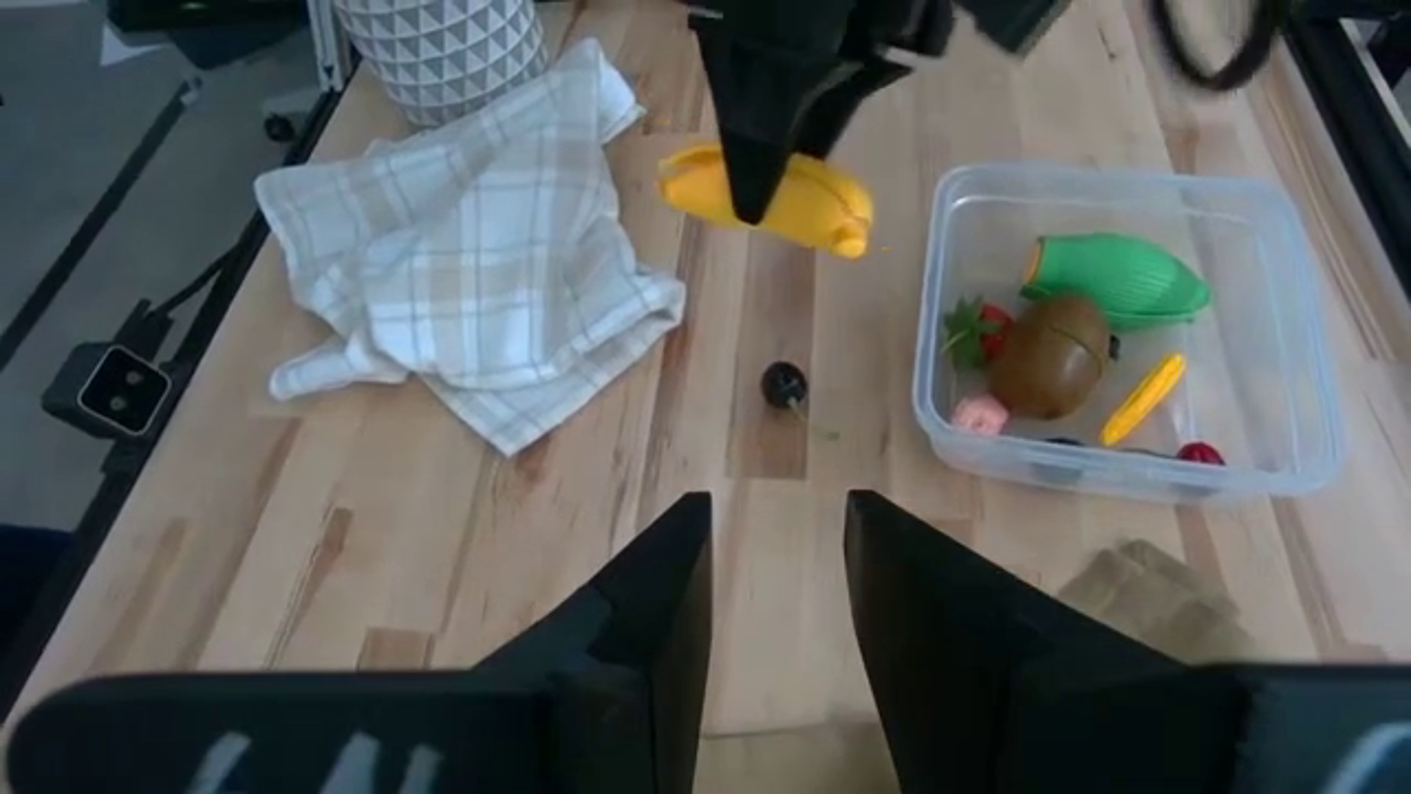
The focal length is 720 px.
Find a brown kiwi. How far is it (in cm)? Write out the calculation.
Position in the image: (1046, 371)
Endpoints: (1021, 415), (1086, 297)
Size in pixels = sqrt((1086 - 1021)^2 + (415 - 297)^2) = 135 px
Actual size ≈ 6.6 cm
Depth = focal length * actual size / size in pixels = 720 * 6.6 / 135 = 35.2 cm
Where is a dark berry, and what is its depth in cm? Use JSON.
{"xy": [781, 384], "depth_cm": 38.9}
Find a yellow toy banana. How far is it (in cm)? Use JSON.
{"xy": [821, 208], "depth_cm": 27.8}
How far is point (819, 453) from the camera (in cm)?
38.3
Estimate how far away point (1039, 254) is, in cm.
37.9
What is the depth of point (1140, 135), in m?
0.46
